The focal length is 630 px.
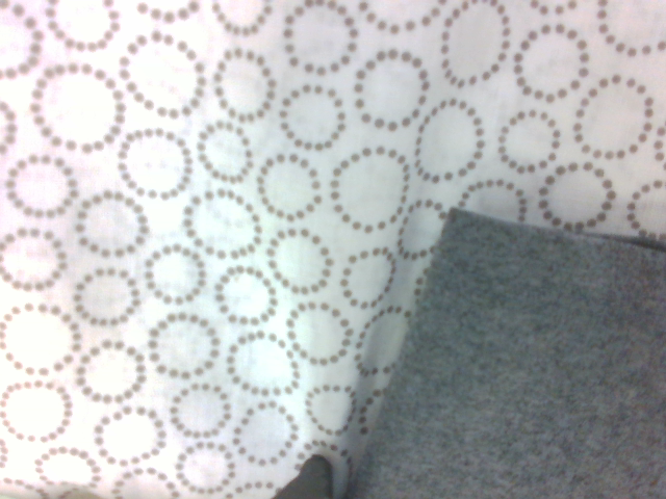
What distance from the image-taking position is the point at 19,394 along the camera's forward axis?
0.136m

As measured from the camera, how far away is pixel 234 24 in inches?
4.85

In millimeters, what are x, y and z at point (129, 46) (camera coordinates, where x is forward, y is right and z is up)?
(125, -40, 39)

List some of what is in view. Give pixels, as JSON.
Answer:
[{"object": "dotted-ring bedsheet", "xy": [207, 207]}]

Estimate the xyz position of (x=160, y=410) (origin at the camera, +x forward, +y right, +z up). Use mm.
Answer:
(137, -37, -36)

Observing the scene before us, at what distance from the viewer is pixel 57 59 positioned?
12.5cm

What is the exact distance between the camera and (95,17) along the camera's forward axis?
0.124 m

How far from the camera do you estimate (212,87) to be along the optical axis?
12.5 cm

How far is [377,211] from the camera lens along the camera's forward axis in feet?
0.424

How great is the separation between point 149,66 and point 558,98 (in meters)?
0.082

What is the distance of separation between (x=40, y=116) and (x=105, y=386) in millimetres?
57

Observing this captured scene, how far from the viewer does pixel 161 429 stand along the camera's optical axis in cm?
13.8

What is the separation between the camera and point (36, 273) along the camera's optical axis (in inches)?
5.19

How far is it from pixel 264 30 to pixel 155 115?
0.090 feet
